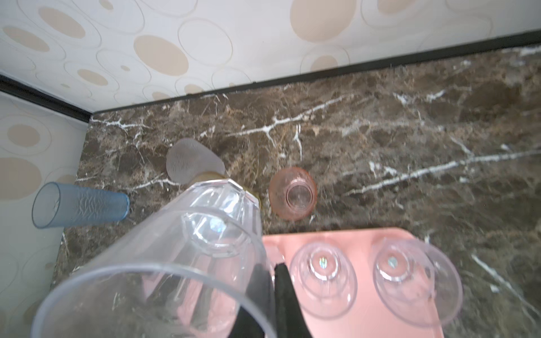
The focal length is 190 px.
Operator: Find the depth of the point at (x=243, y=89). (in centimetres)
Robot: I'd estimate 45.4 cm.
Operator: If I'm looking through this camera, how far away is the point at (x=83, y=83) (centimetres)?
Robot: It's roughly 50.3 cm from the lens.
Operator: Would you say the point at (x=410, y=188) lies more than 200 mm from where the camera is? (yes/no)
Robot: yes
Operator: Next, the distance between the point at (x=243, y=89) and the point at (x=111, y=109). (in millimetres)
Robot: roughly 467 mm
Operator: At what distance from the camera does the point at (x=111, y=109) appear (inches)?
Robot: 23.7 in, roughly.
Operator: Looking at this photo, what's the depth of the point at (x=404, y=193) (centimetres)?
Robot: It's about 30.9 cm away.
